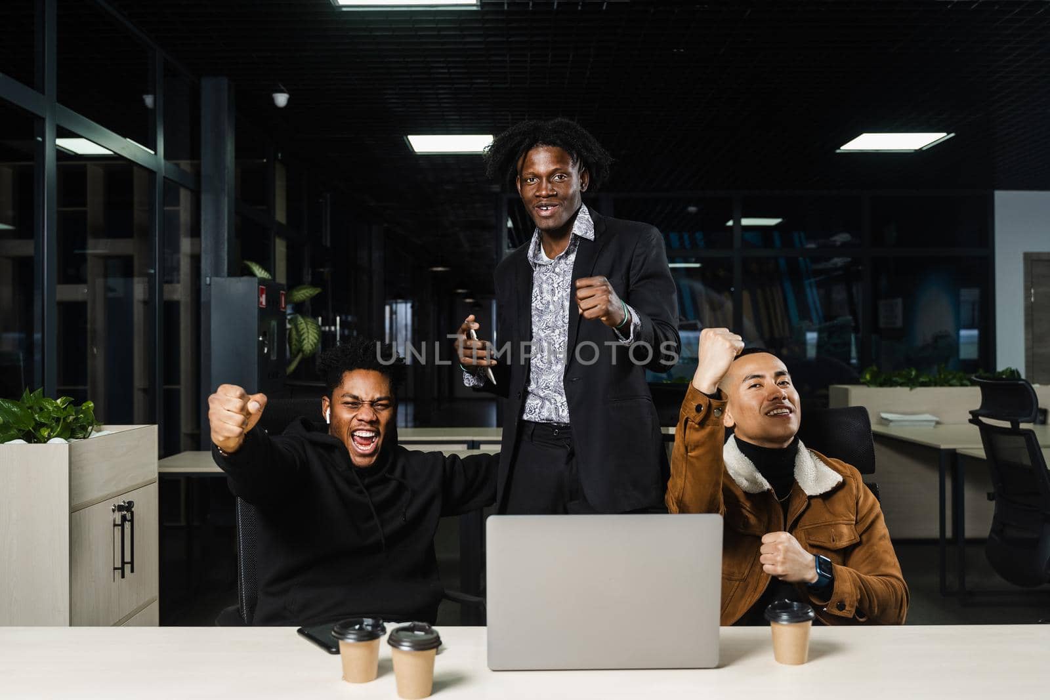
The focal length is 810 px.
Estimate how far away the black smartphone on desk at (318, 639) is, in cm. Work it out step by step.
Opposite edges: (297, 629), (338, 654)
Physical span: about 7.7 cm
Span in the image = sqrt((338 - 297)^2 + (654 - 629)^2) = 48 px
Depth = focal length * physical span / span in the image = 810 * 7.7 / 48 = 129.9 cm
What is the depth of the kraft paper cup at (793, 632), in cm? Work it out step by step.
Opposite edges: (790, 601), (790, 665)
Physical span: about 9.6 cm
Span in the image = 665 - 601 = 64 px
Depth = focal length * physical span / span in the image = 810 * 9.6 / 64 = 121.5 cm
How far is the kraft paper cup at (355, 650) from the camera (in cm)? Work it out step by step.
Opposite edges: (359, 618), (359, 683)
Physical span: about 9.0 cm
Span in the image = 683 - 618 = 65 px
Depth = focal length * physical span / span in the image = 810 * 9.0 / 65 = 112.2 cm
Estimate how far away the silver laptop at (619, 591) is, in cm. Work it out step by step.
Opposite edges: (486, 593), (720, 591)
Physical span: about 32.5 cm
Span in the image = sqrt((720 - 486)^2 + (593 - 591)^2) = 234 px
Depth = focal length * physical span / span in the image = 810 * 32.5 / 234 = 112.5 cm
